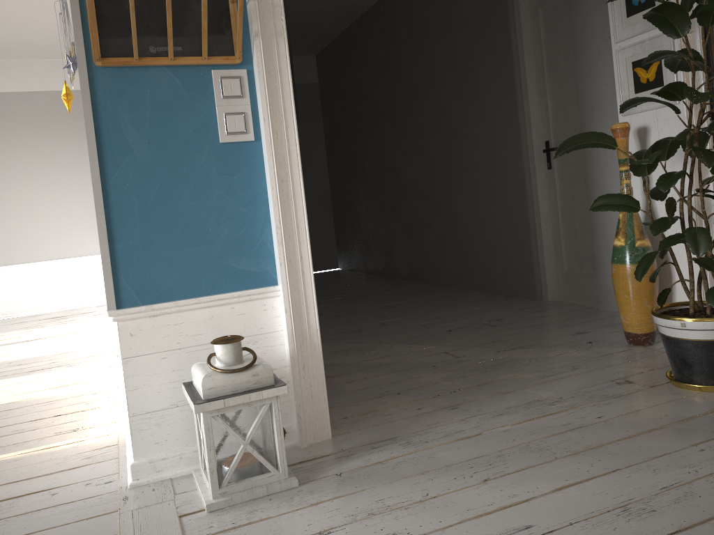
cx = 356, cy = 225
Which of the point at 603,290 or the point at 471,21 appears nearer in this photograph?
the point at 603,290

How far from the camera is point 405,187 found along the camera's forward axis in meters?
6.45

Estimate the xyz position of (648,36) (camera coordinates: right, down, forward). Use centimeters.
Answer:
(148, -96, 312)

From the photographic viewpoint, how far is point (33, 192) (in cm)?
732

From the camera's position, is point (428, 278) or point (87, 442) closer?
point (87, 442)

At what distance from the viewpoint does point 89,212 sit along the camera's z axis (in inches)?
297

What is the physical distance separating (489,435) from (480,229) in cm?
316

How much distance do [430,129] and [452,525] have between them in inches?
179

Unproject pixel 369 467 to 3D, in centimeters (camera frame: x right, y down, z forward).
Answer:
(4, 79, 201)

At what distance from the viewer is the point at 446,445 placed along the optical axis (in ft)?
6.96

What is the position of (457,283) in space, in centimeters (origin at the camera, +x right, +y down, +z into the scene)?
(93, 54, 567)

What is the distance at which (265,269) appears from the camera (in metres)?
2.24

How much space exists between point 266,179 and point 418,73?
399 centimetres

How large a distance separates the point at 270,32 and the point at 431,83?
366 centimetres

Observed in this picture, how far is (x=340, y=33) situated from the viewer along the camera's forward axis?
7627 millimetres

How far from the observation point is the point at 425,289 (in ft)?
19.1

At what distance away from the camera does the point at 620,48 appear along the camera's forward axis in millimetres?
3280

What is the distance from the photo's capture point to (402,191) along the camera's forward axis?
21.4ft

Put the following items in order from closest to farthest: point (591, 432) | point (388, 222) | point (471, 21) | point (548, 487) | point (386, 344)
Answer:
point (548, 487), point (591, 432), point (386, 344), point (471, 21), point (388, 222)

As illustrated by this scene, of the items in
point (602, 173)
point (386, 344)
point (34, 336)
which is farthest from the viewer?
point (34, 336)

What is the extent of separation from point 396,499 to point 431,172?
4.35 metres

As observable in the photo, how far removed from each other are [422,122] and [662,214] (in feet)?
10.1
